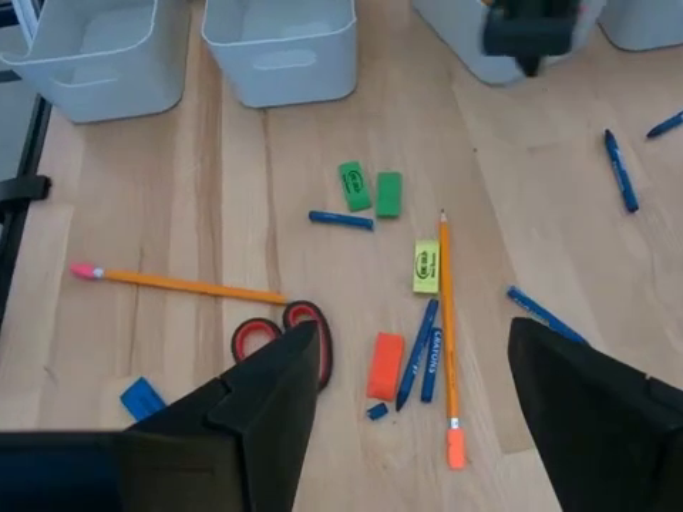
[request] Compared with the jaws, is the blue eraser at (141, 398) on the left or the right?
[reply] Left.
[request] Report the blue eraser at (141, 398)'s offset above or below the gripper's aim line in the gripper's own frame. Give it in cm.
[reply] Down by 15.7 cm.
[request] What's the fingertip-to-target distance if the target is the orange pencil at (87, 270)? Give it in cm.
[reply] 36.7 cm.
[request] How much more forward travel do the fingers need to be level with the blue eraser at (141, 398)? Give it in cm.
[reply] 17.9 cm.
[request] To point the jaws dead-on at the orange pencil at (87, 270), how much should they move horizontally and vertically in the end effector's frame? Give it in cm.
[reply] Left by 24.7 cm, then down by 8.8 cm.
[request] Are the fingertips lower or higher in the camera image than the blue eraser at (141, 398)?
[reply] Higher.
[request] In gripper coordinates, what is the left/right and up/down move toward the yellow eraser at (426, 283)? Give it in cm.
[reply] Right by 3.3 cm, then down by 9.0 cm.
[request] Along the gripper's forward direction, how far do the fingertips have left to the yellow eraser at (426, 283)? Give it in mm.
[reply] 236 mm.
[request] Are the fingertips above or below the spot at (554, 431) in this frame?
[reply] Above.
